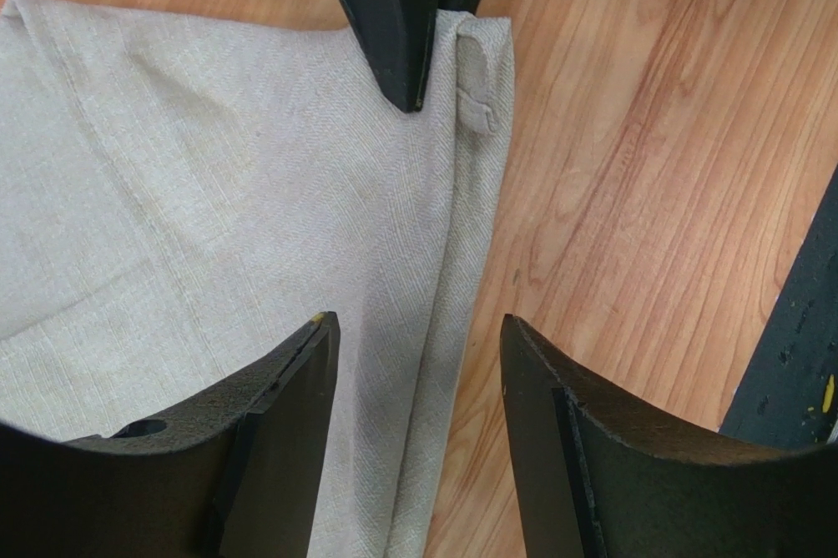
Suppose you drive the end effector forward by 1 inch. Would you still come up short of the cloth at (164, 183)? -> yes
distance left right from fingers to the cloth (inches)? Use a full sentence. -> Centering the tool tip on the cloth calls for a sideways translation of 4.2 inches left.
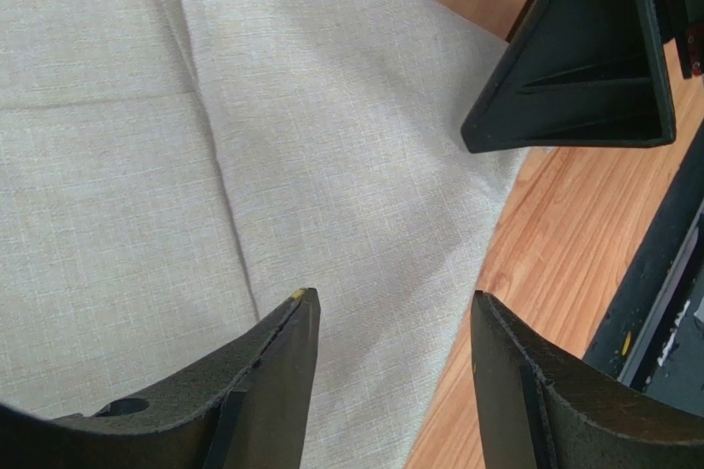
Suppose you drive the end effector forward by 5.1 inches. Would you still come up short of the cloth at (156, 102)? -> no
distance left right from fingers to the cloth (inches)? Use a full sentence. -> Centering the tool tip on the cloth calls for a sideways translation of 3.6 inches left.
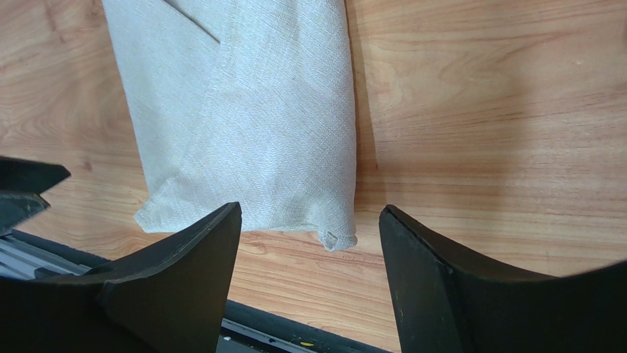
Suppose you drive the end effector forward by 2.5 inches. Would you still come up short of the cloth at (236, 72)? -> yes
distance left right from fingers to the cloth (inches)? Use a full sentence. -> Centering the tool tip on the cloth calls for a sideways translation of 2.1 inches left.
